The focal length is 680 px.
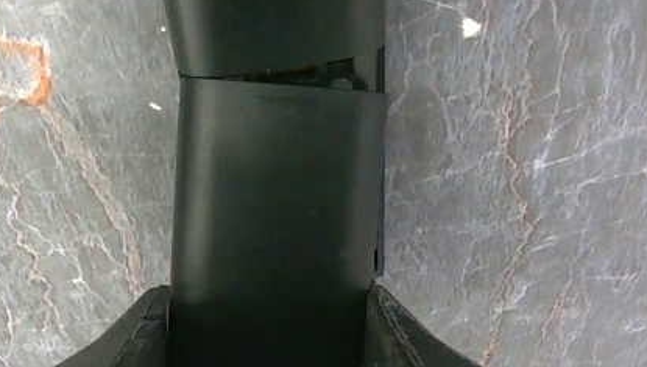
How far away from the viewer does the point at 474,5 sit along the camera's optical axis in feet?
0.458

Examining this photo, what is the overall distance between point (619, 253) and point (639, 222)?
11 millimetres

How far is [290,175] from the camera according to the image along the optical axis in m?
0.125

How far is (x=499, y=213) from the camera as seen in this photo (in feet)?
0.560

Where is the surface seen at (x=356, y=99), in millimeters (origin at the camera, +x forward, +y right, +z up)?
(124, 6, 15)

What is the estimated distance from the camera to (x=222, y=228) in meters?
0.125

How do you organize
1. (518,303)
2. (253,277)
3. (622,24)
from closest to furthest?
(253,277), (622,24), (518,303)

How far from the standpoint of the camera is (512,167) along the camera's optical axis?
0.164 m

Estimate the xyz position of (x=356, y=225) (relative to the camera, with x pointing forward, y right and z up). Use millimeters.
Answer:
(128, 6, -8)

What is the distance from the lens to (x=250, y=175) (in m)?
0.124

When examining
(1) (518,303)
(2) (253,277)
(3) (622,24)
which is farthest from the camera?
(1) (518,303)

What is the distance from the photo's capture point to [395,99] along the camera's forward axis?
148mm

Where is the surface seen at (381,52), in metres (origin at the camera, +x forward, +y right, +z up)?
(0.129, 0.011, 0.024)

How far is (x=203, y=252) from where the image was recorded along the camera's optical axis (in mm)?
125

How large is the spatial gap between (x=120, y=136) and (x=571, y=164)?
0.345ft

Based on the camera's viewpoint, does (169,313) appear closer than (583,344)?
Yes

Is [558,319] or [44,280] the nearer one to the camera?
[44,280]

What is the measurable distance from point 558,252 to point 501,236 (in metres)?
0.018

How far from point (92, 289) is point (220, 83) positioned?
0.236 ft

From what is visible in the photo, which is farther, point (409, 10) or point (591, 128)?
point (591, 128)

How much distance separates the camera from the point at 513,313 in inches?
7.56

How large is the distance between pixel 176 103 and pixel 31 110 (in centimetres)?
3.0
